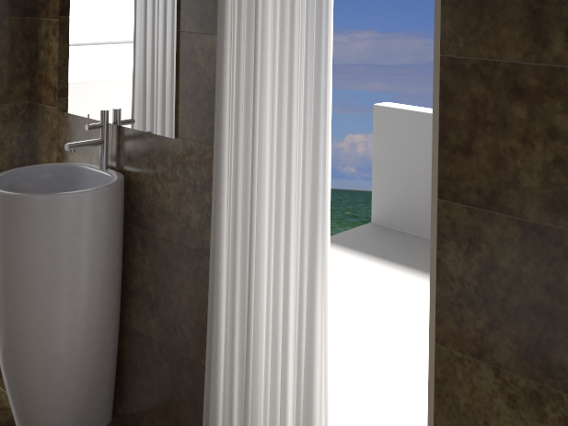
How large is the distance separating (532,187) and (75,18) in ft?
6.47

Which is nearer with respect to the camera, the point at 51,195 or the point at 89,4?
the point at 51,195

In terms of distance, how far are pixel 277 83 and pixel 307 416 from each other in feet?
2.99

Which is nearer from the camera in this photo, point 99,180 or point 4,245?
point 4,245

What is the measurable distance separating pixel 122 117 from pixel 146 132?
15 cm

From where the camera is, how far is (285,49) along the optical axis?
2.27 metres

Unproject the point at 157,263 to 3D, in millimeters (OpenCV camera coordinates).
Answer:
(-434, 162, 2933)

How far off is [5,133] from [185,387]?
130 centimetres

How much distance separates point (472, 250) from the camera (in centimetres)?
199

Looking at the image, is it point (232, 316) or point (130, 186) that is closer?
point (232, 316)

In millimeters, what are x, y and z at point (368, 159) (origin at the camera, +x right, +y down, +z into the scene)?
(1767, -1080, 16983)

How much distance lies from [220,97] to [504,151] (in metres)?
0.96

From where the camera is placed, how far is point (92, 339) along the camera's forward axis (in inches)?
115

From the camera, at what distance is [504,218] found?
1909 mm

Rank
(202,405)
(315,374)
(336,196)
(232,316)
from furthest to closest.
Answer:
(336,196) → (202,405) → (232,316) → (315,374)

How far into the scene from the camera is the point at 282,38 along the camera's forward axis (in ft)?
7.39

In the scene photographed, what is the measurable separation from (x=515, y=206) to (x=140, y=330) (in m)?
1.63

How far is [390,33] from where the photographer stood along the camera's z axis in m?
16.2

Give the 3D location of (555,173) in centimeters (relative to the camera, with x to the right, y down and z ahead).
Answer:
(60, -8, 179)

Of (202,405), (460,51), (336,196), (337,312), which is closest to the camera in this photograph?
(460,51)

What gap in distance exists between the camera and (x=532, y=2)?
1.73 metres

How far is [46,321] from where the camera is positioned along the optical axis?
2.82 m

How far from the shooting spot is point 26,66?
3379 millimetres
